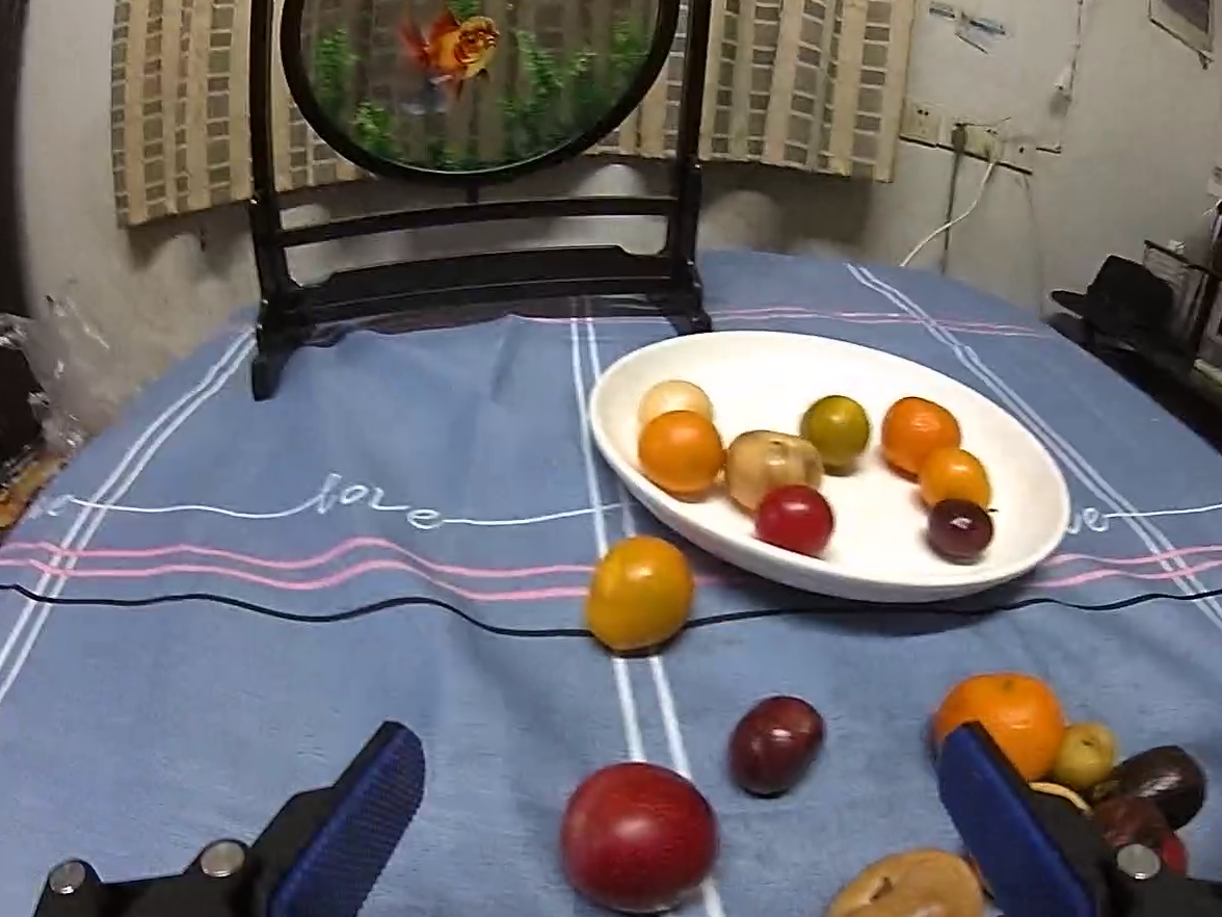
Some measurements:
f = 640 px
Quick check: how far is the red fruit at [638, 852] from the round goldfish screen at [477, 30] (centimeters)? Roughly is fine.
52 centimeters
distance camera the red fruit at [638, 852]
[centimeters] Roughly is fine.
14 centimeters
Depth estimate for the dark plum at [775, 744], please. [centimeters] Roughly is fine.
18 centimeters
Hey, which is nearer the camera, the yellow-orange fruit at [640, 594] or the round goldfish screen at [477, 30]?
the yellow-orange fruit
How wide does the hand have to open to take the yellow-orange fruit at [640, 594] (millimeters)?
37 millimeters
